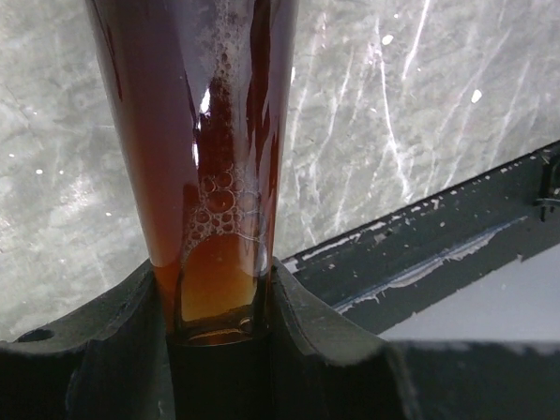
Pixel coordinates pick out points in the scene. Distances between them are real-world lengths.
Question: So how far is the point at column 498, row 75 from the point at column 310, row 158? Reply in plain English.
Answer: Close to 18.1 centimeters.

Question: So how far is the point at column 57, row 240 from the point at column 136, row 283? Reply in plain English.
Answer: Close to 14.9 centimeters.

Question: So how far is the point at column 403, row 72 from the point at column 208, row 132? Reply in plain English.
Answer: Close to 23.9 centimeters.

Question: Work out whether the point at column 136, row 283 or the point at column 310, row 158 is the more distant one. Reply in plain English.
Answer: The point at column 310, row 158, by depth.

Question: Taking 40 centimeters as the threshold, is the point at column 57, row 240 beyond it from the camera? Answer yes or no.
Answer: No

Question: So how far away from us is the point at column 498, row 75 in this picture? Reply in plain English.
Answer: Close to 34.6 centimeters.

